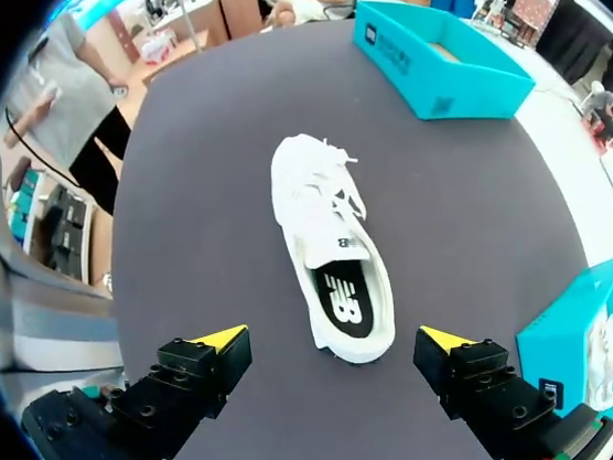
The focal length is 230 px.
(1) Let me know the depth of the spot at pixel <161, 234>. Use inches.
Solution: Close to 13.3 in.
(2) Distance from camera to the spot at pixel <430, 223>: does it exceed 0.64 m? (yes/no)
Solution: No.
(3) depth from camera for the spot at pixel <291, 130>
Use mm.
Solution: Approximately 374 mm.
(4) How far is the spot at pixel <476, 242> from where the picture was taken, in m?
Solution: Approximately 0.276 m.
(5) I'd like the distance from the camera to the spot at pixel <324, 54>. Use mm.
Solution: I'd estimate 463 mm.
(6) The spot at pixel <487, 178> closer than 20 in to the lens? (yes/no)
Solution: Yes.
